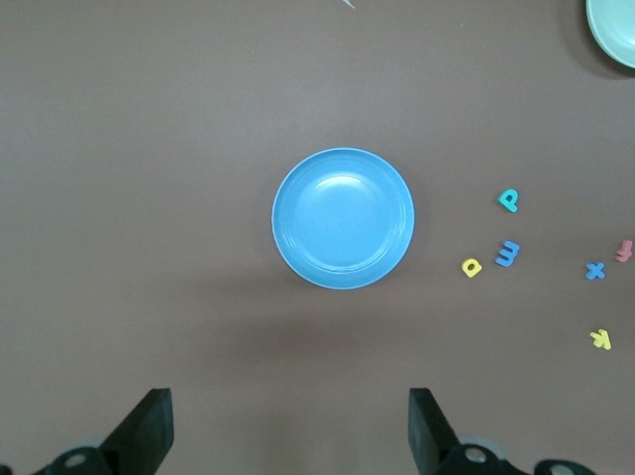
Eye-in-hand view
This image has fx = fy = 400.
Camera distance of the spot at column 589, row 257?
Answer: 601mm
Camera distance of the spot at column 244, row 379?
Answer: 613mm
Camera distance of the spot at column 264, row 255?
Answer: 586mm
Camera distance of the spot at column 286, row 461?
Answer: 635mm
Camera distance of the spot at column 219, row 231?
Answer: 580mm
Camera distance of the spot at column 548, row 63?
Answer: 558mm
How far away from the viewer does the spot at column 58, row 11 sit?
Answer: 532mm
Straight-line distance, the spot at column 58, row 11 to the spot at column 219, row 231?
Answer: 355mm
